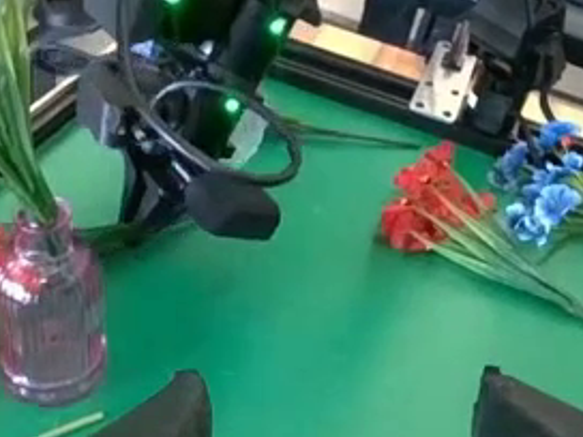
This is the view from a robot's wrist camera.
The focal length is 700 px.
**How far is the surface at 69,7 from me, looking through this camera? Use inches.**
100.9in

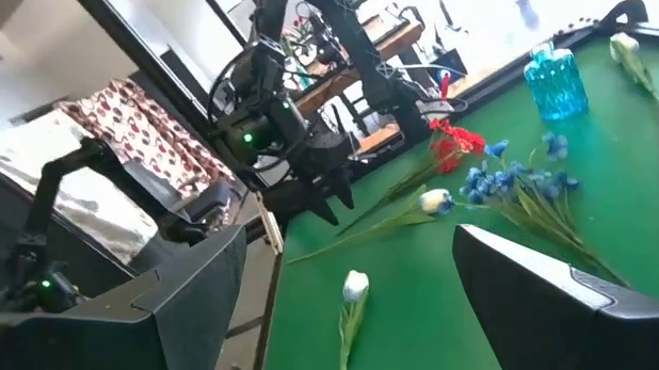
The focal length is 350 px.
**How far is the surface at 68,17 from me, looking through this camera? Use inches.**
129.4in

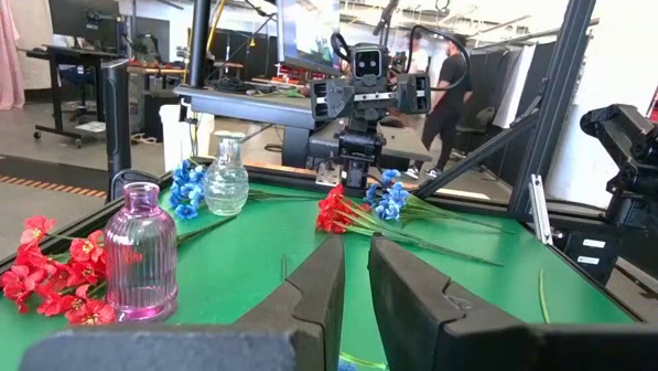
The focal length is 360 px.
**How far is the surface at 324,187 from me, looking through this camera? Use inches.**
30.2in

